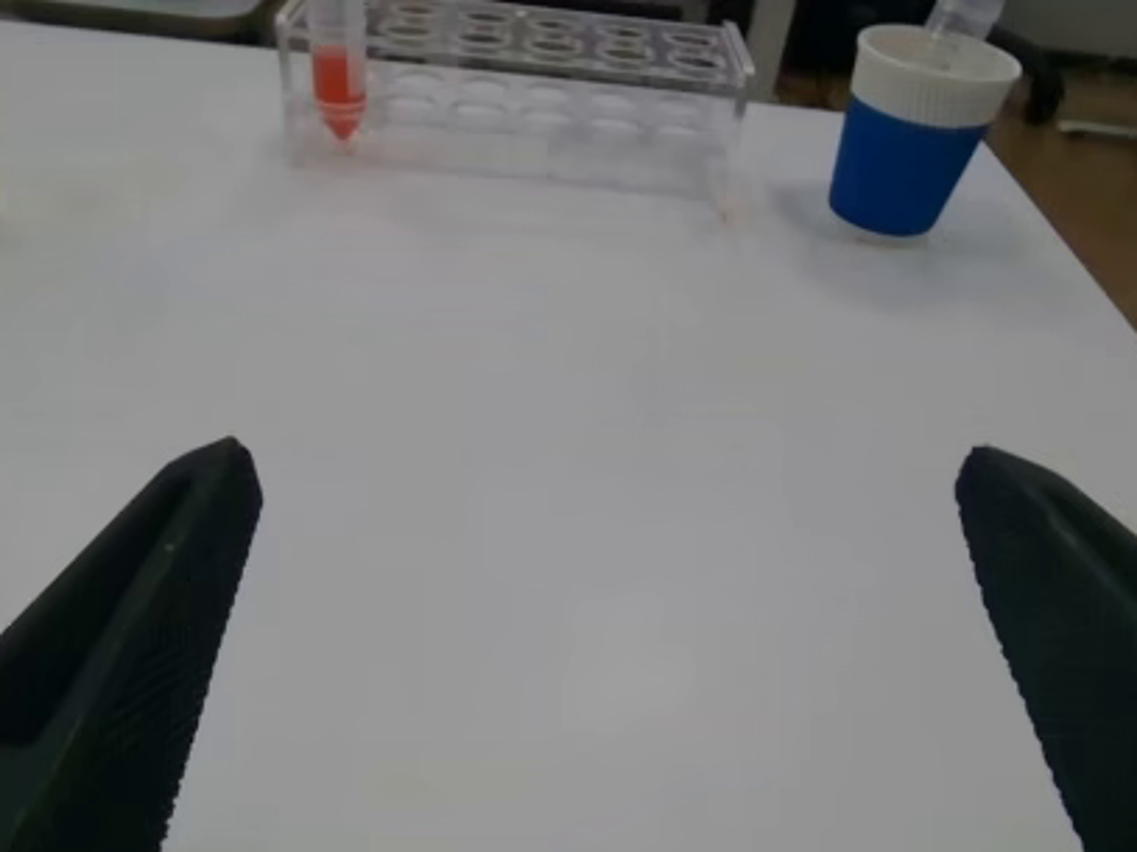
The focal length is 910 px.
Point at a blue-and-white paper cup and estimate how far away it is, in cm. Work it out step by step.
Location: (928, 99)
Edge pixels: (845, 120), (976, 147)
Span in pixels = √((976 − 845)² + (147 − 120)²) = 134 px
Actual span ≈ 6.5 cm
Distance from the camera = focal length × actual span ÷ span in pixels = 910 × 6.5 ÷ 134 = 44.1 cm
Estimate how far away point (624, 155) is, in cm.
50.0
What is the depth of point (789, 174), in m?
0.54
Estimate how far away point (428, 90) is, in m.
0.49
